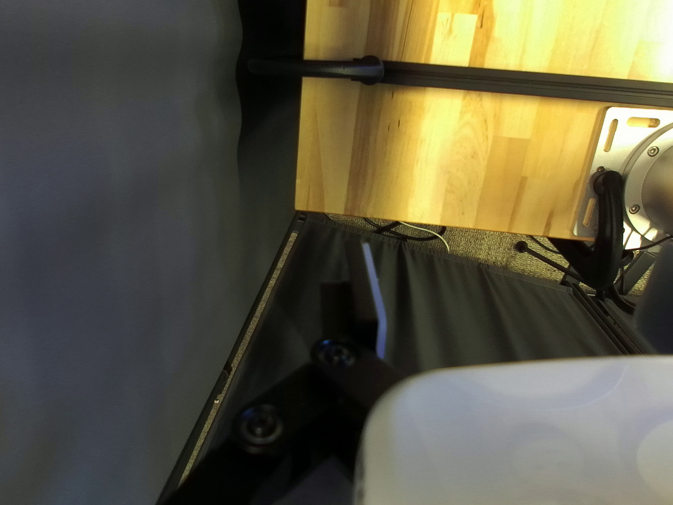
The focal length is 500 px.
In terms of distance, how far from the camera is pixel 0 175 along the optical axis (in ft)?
0.885

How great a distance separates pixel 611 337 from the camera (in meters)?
1.060

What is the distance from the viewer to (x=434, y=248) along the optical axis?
1230 mm

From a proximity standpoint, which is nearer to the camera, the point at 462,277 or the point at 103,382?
the point at 103,382

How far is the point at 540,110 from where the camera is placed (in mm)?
482

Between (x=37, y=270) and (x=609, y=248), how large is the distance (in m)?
0.493

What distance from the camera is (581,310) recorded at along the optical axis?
44.83 inches

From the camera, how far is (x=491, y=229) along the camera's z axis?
1.740ft

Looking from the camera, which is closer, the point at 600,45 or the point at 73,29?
the point at 73,29

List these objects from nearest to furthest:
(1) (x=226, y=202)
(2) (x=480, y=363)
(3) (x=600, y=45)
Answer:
1. (3) (x=600, y=45)
2. (1) (x=226, y=202)
3. (2) (x=480, y=363)

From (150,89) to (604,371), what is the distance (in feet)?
1.371

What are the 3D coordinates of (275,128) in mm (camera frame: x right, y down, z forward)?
(-98, -198, 790)

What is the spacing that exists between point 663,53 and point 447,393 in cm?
50.8

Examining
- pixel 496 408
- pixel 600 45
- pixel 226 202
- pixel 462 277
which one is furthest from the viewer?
pixel 462 277

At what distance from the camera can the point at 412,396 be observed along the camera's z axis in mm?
75

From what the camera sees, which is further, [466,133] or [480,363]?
[480,363]

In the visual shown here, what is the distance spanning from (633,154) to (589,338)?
65.8cm

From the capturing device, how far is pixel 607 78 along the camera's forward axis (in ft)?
1.530

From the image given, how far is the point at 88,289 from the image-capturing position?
0.365 metres

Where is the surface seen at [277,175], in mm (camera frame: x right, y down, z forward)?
(-103, -134, 859)

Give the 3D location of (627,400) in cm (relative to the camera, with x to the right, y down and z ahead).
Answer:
(4.2, 2.1, 7.4)

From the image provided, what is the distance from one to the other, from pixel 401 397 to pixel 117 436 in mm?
442

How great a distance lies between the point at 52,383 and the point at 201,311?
0.859 feet
